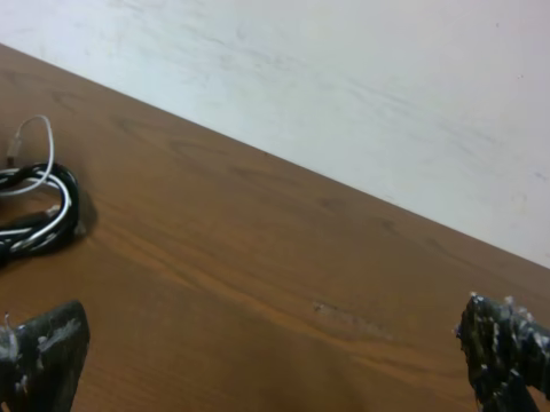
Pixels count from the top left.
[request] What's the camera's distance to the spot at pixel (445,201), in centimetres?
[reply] Estimated at 58.9 centimetres.
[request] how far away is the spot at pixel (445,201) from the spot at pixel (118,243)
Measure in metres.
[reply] Estimated: 0.483 metres.
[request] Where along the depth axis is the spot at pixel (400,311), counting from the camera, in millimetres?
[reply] About 386 millimetres from the camera.
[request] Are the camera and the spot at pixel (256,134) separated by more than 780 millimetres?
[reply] No
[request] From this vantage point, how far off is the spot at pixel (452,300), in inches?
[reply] The camera is 17.1 inches from the spot at pixel (452,300).
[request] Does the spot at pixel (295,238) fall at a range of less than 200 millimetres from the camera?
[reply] No
